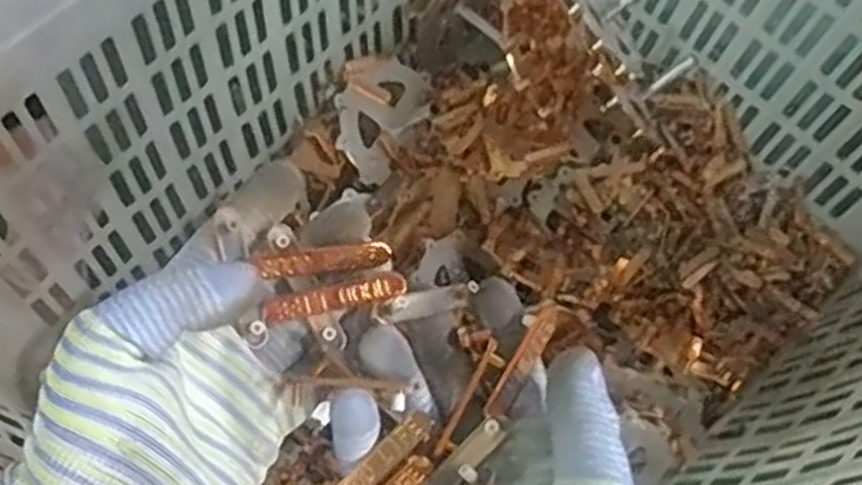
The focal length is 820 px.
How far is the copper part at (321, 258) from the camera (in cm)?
32.9
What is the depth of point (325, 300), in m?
0.326
